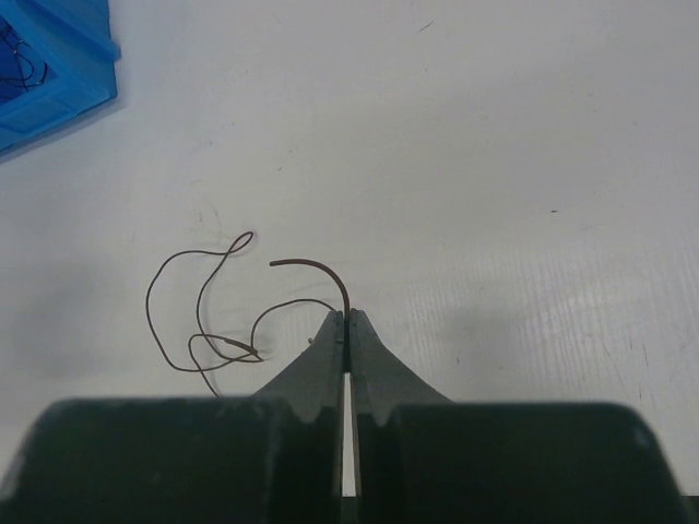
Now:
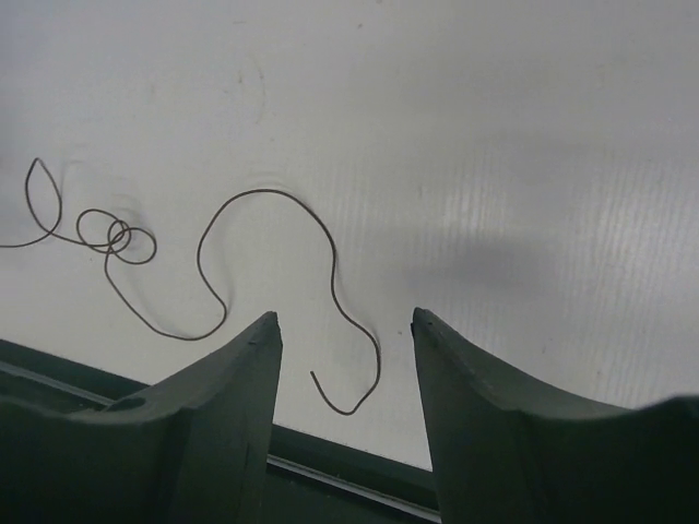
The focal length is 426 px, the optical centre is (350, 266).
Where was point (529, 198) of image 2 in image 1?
[416, 258]
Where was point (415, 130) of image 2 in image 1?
[331, 230]
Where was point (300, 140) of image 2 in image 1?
[251, 253]
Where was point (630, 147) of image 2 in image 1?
[470, 212]
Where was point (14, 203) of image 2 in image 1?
[10, 356]
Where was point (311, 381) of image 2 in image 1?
hidden
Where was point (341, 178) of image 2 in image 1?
[285, 274]
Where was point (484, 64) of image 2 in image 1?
[366, 180]
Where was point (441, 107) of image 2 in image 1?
[345, 211]
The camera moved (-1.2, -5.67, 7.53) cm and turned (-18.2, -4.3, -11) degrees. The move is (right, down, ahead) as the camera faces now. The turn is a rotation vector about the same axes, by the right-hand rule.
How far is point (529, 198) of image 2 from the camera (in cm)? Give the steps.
Match in image 1: (416, 258)
Lens distortion: small
Corrected for the turn = (416, 258) rotated by (18.2, 4.3, 11) degrees = (468, 134)
Disparity in y = 134 − 198 = -64 px
Pixels from centre = 134 − 266 = -132 px
Depth = (focal length × move down − pixels from centre × move ahead) ÷ disparity = (426 × (-5.67) − (-132) × 7.53) ÷ (-64) = (-2415.42 − (-993.96)) ÷ (-64) = -1421.46 ÷ (-64) = 22.2 cm
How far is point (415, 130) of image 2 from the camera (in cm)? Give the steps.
Match in image 1: (331, 230)
Lens distortion: small
Corrected for the turn = (331, 230) rotated by (18.2, 4.3, 11) degrees = (384, 86)
Disparity in y = 86 − 130 = -44 px
Pixels from centre = 86 − 266 = -180 px
Depth = (focal length × move down − pixels from centre × move ahead) ÷ disparity = (426 × (-5.67) − (-180) × 7.53) ÷ (-44) = (-2415.42 − (-1355.4)) ÷ (-44) = -1060.02 ÷ (-44) = 24.1 cm
